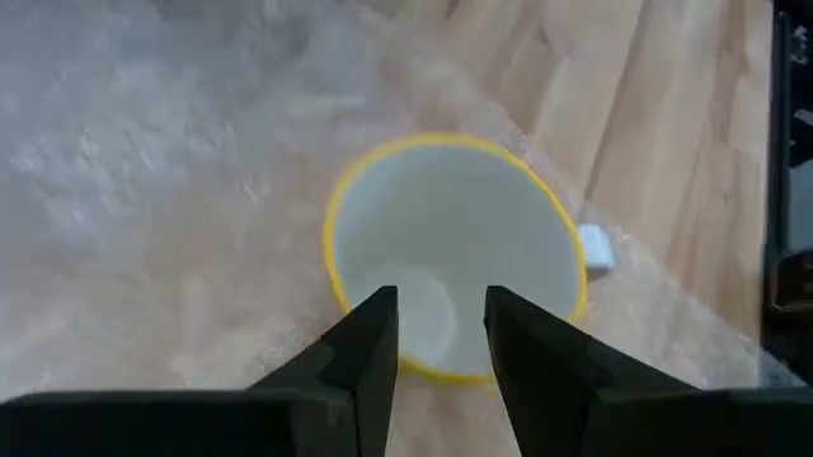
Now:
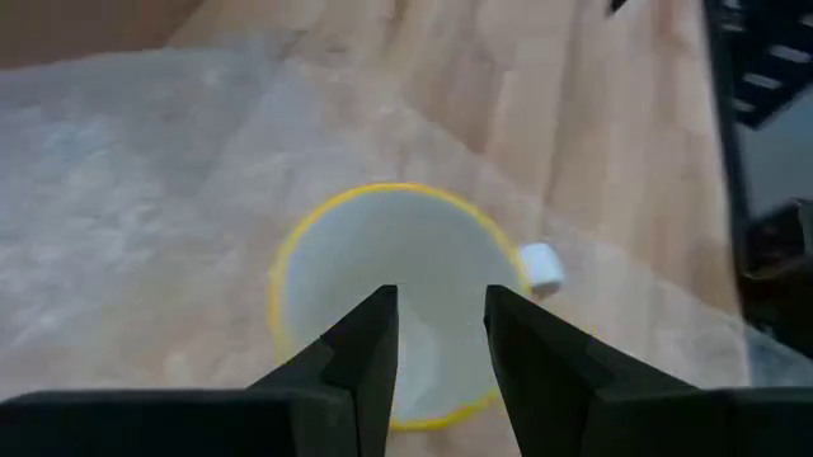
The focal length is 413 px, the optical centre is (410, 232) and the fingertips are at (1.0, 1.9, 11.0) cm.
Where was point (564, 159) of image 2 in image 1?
[607, 153]
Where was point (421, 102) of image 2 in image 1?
[475, 72]
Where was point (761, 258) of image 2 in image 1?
[795, 291]
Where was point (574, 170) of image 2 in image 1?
[618, 170]
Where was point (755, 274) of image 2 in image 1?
[782, 307]
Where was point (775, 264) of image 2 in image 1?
[809, 300]
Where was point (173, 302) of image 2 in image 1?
[207, 225]
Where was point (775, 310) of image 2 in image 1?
[795, 344]
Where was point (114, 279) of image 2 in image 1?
[155, 192]
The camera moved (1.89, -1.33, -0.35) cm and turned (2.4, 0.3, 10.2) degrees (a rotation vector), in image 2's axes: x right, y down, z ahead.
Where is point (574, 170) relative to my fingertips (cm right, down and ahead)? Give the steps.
Match in image 1: (618, 170)
Lens distortion: small
Without the rotation = (618, 170) rotated by (-2.4, -0.3, -10.2) degrees = (601, 152)
Disparity in x = 601 - 574 = 27 px
Pixels from centre = 601 - 410 = 191 px
Depth = (focal length * move right - pixels from centre * move ahead) / disparity = (413 * 1.89 - 191 * (-0.35)) / 27 = (780.57 - (-66.85)) / 27 = 847.42 / 27 = 31.4 cm
Right of the camera = (x - centre x) * depth / focal length = (574 - 410) * 31.4 / 413 = 12.5 cm
Down from the camera = (y - centre y) * depth / focal length = (170 - 232) * 31.4 / 413 = -4.7 cm
From the fingertips = (right, down, depth) - fingertips = (12.5, -4.7, 31.4) - (1.0, 1.9, 11.0) = (11.5, -6.6, 20.4) cm
Between the fingers? no
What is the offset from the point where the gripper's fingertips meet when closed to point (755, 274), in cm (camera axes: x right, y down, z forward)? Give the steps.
Match in image 1: (782, 307)
Lens distortion: small
Without the rotation = (782, 307) rotated by (-2.4, -0.3, -10.2) degrees = (789, 257)
Disparity in x = 789 - 755 = 34 px
Pixels from centre = 789 - 410 = 379 px
Depth = (focal length * move right - pixels from centre * move ahead) / disparity = (413 * 1.89 - 379 * (-0.35)) / 34 = (780.57 - (-132.65)) / 34 = 913.22 / 34 = 26.9 cm
Right of the camera: about 22.8 cm
Down from the camera: about 2.8 cm
From the fingertips = (right, down, depth) - fingertips = (22.8, 2.8, 26.9) - (1.0, 1.9, 11.0) = (21.8, 0.9, 15.9) cm
Between the fingers? no
